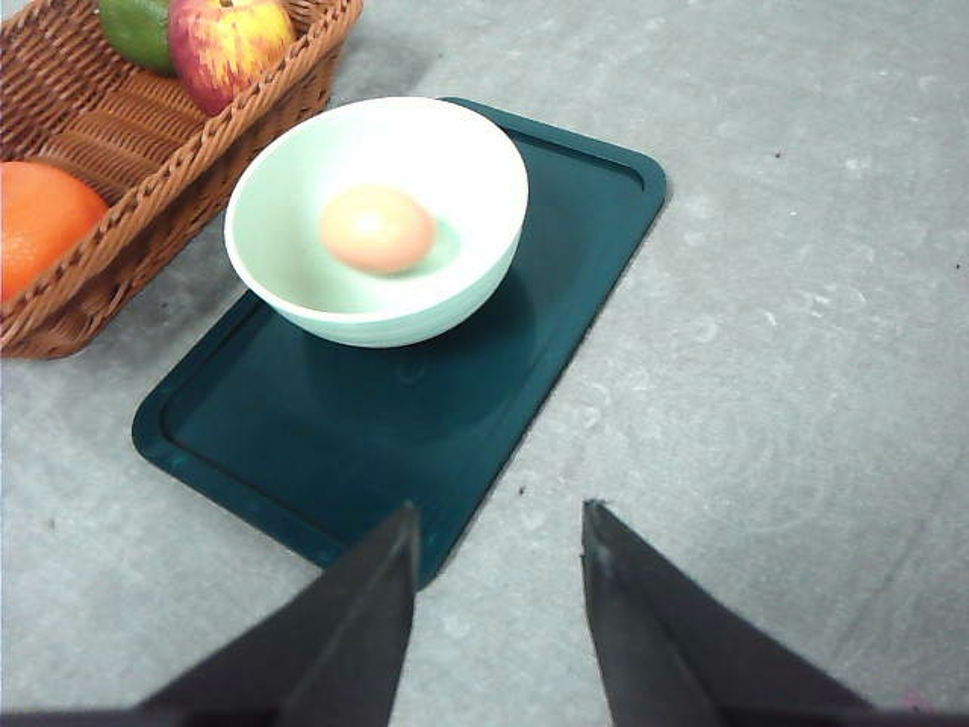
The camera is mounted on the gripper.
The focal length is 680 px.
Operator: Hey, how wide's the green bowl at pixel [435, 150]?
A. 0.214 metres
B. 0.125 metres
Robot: B. 0.125 metres
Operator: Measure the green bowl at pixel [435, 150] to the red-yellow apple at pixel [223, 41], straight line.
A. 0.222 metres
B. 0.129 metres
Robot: B. 0.129 metres
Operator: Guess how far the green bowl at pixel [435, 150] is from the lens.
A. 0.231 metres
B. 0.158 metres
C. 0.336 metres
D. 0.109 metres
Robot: C. 0.336 metres
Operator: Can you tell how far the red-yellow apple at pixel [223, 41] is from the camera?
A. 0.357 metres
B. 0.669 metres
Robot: A. 0.357 metres
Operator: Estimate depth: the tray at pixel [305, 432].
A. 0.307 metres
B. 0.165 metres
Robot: A. 0.307 metres
